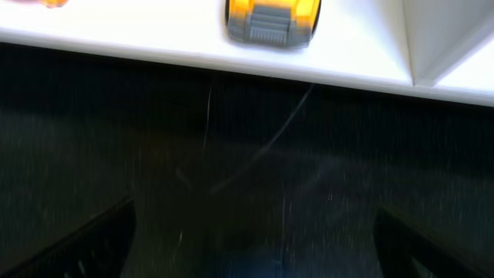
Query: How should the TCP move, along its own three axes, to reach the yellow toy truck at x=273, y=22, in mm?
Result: right 13, up 70, forward 99
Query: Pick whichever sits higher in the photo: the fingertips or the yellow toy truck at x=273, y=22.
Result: the yellow toy truck at x=273, y=22
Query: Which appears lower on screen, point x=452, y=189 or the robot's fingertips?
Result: the robot's fingertips
